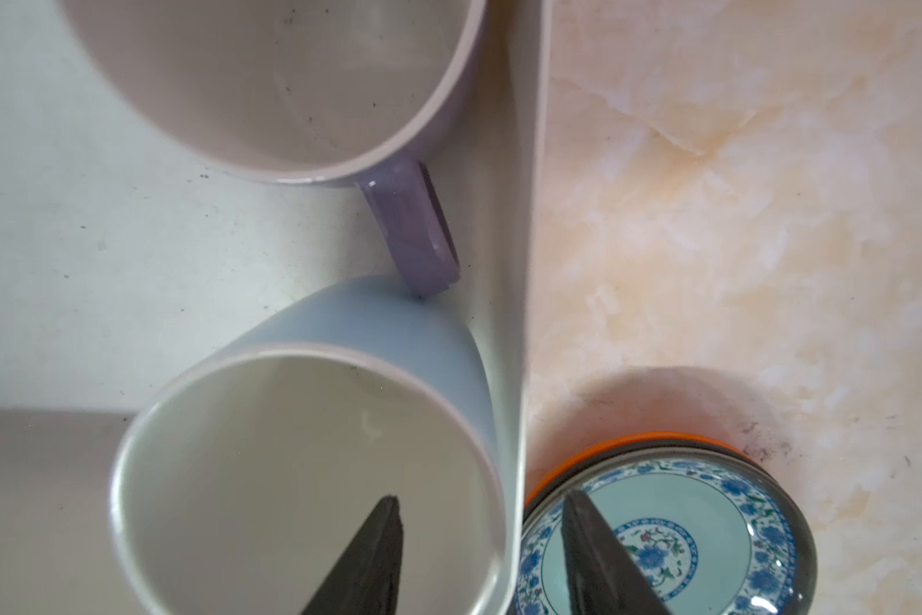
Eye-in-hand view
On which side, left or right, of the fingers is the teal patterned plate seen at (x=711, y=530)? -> right
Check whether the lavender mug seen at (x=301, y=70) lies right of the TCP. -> nope
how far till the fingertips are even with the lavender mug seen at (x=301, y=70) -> 11.6 cm
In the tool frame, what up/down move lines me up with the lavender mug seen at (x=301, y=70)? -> up 9.1 cm
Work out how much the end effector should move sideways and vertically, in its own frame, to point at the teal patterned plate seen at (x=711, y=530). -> right 11.8 cm, then down 10.2 cm
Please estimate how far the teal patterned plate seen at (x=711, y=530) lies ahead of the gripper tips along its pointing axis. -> 6.2 cm
